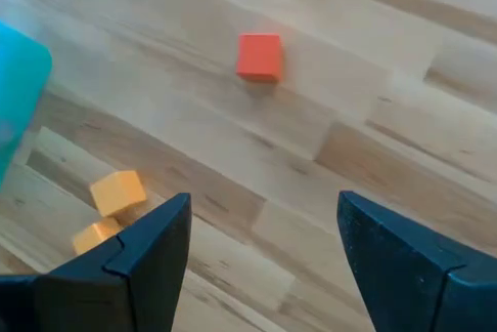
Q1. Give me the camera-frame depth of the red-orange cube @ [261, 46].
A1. ~24.9 centimetres

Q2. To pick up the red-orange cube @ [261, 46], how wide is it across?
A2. ~3.3 centimetres

